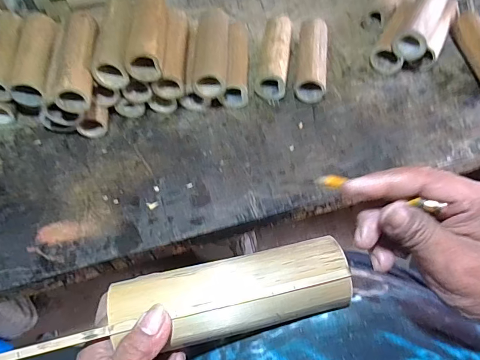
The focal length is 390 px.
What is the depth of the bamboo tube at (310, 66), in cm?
73.8
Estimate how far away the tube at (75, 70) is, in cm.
61.8
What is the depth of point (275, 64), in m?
0.72
